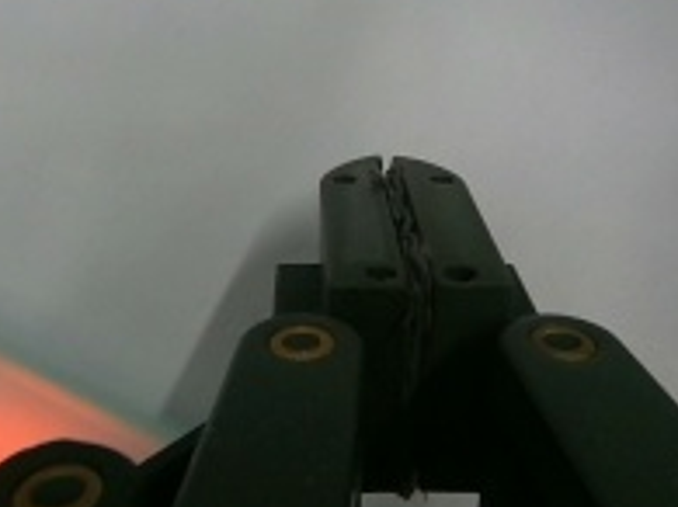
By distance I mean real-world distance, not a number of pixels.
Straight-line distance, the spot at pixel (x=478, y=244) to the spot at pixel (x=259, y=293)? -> Somewhere around 41 millimetres.
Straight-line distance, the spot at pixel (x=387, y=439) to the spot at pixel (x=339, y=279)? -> Somewhere around 17 millimetres.
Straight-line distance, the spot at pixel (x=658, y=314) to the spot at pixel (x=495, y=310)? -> Somewhere around 50 millimetres.
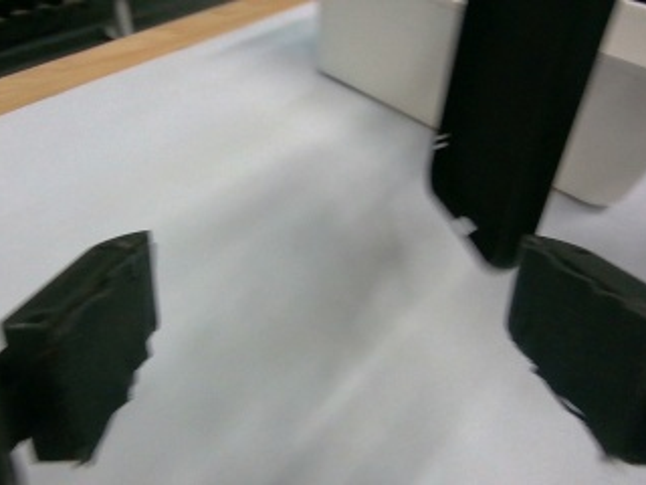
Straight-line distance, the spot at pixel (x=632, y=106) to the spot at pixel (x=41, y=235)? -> Somewhere around 344 millimetres.
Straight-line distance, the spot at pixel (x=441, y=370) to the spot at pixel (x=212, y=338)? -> Somewhere around 112 millimetres.
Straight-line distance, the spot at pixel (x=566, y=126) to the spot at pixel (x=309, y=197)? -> Somewhere around 159 millimetres.
